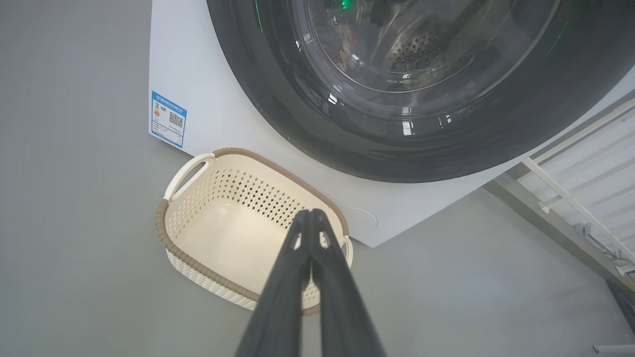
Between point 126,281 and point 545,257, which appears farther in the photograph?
point 545,257

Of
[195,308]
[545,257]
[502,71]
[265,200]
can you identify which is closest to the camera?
[502,71]

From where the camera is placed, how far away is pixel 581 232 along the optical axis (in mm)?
1407

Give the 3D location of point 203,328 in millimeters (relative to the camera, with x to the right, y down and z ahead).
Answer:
(-182, 249, 375)

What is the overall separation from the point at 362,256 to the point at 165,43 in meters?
0.600

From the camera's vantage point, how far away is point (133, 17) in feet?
2.209

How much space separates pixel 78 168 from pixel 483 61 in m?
0.664

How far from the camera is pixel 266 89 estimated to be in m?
0.337

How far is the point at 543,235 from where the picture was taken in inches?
51.85

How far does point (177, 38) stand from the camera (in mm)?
346

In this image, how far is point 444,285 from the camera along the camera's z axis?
71.3cm

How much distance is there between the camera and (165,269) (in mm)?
398

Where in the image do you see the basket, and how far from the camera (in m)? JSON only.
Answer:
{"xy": [161, 222], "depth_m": 0.309}

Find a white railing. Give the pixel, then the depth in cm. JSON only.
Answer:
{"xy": [570, 193], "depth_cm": 128.4}

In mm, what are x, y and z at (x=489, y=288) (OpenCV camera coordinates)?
(593, 406, 819)

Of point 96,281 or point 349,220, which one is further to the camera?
point 349,220

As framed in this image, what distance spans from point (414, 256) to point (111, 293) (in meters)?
0.712

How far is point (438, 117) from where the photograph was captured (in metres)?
0.342

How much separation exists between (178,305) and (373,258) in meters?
0.449

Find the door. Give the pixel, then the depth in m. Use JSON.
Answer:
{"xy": [446, 148], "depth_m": 0.345}
